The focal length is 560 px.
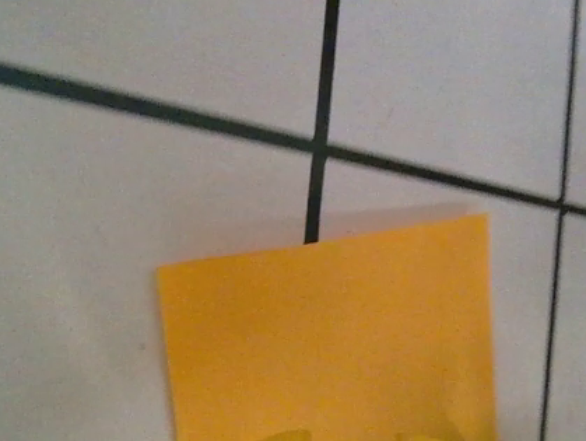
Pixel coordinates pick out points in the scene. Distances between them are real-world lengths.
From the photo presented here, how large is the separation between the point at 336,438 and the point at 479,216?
0.249ft

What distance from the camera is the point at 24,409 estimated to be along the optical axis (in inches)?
3.91

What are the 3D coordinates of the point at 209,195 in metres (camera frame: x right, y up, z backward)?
(-0.017, 0.005, -0.117)

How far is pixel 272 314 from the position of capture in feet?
0.408

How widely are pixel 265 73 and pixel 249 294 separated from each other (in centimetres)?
4.9

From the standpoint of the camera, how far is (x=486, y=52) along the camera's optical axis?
0.162 meters

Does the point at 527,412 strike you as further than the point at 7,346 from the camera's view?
Yes

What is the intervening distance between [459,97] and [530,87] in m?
0.034

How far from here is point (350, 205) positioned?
5.35 inches

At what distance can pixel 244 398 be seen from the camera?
12.0cm

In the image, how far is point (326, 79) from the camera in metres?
0.133

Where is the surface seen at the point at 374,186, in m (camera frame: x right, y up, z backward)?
(0.021, 0.008, -0.140)

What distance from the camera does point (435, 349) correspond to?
0.150 m

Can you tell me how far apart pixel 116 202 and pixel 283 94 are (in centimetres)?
4.4

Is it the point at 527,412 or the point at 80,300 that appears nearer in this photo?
the point at 80,300

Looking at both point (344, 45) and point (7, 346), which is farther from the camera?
point (344, 45)

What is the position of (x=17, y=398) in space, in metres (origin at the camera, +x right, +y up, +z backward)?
(-0.048, -0.031, -0.099)

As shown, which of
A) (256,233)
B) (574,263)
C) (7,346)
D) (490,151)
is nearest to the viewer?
(7,346)

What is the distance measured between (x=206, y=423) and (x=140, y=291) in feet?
0.103

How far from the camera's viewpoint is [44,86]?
0.336ft

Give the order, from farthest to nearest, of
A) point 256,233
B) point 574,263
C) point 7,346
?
point 574,263
point 256,233
point 7,346

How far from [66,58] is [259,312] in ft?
0.203

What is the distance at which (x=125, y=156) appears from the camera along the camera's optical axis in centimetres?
10.9
